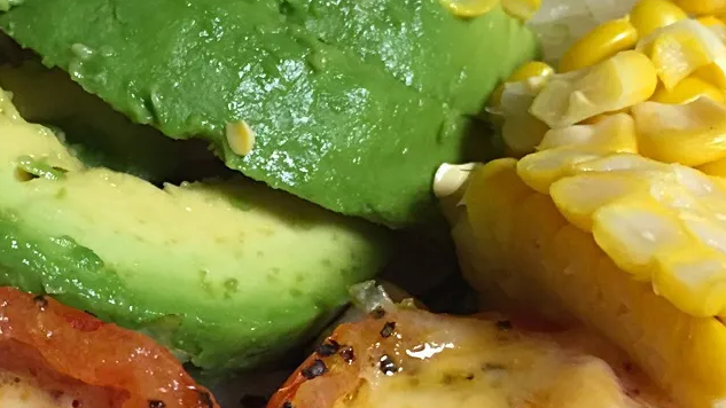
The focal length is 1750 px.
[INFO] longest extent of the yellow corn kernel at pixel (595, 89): 0.6in
